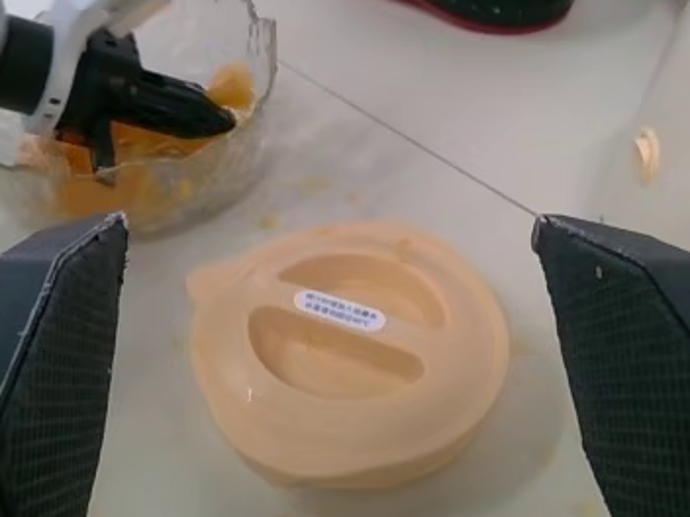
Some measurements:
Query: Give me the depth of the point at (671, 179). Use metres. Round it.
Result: I'd estimate 0.30 m.
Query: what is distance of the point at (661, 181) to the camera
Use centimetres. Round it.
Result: Estimated at 30 cm.
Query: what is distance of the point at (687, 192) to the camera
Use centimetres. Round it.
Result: Looks like 29 cm.
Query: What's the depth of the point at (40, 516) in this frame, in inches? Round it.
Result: That's 3 in.
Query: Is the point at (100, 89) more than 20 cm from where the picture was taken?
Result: Yes.
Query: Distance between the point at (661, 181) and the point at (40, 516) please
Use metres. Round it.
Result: Looks like 0.28 m.
